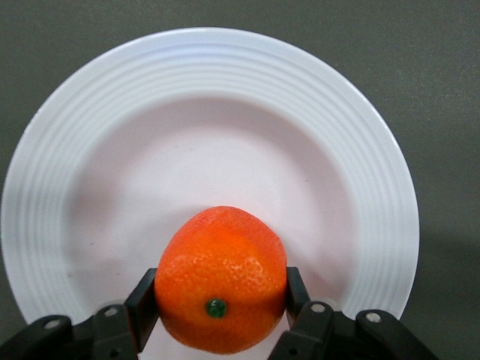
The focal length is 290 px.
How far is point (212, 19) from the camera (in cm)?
16.9
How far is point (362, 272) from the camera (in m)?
0.16
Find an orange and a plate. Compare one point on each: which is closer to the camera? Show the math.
Orange: pixel (220, 277), depth ≈ 12.3 cm
Plate: pixel (184, 121), depth ≈ 16.1 cm
Comparison: 12.3 < 16.1
Answer: orange
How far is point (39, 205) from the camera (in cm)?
15.5
